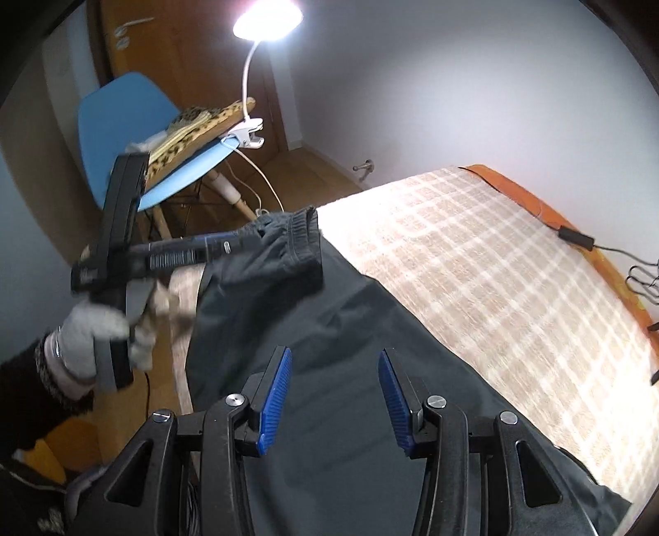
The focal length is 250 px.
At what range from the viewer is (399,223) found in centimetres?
30.5

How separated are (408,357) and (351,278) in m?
0.10

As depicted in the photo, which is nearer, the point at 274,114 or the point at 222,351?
the point at 222,351

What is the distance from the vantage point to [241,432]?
68 mm

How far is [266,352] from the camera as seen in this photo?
0.697ft

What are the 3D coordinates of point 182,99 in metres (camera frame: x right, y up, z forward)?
(-0.565, 0.710, 0.647)

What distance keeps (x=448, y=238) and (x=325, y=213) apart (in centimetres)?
16.9

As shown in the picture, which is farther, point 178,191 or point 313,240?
point 178,191

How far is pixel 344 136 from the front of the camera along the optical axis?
0.84m

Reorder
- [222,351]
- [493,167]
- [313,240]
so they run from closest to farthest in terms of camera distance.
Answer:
[222,351] → [313,240] → [493,167]

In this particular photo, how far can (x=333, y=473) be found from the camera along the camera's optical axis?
0.476ft

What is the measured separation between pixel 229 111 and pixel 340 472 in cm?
63.4

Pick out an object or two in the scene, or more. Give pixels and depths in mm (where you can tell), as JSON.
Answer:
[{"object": "dark pants", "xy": [330, 329], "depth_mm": 217}, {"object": "elastic waistband", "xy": [300, 234], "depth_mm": 283}, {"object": "blue chair", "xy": [123, 123]}, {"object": "bed", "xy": [494, 268], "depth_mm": 243}]

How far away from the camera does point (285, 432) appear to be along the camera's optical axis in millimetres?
170

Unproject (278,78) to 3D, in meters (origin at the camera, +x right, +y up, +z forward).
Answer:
(-0.258, 1.006, 0.917)

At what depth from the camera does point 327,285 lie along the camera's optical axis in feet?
0.82

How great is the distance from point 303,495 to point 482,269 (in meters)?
0.27

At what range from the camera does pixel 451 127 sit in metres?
0.44
